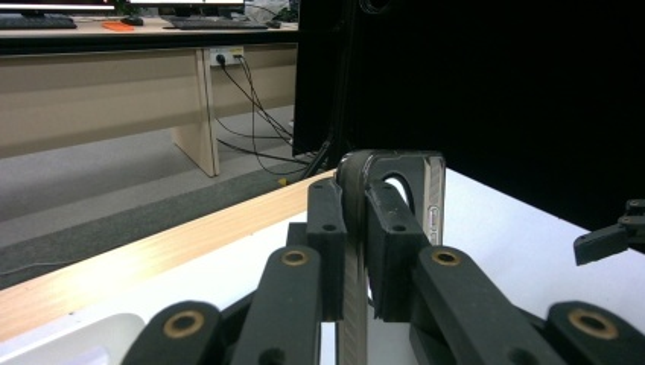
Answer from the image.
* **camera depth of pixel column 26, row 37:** 30.5 in
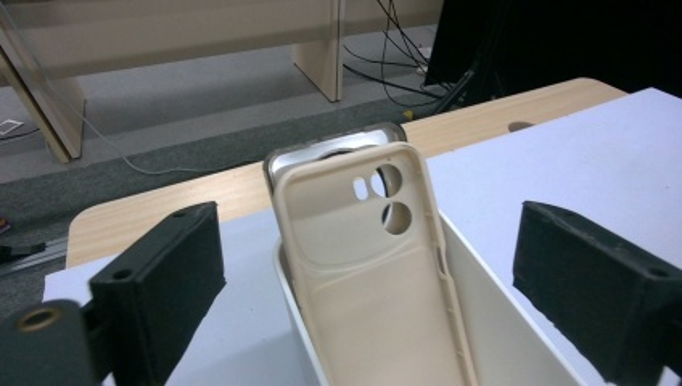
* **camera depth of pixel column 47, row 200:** 49.9 in
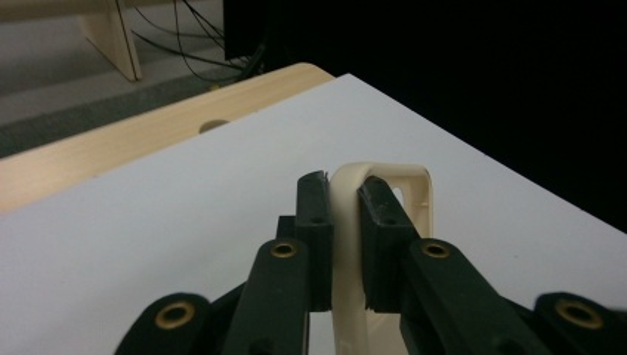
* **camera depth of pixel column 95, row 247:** 10.2 in
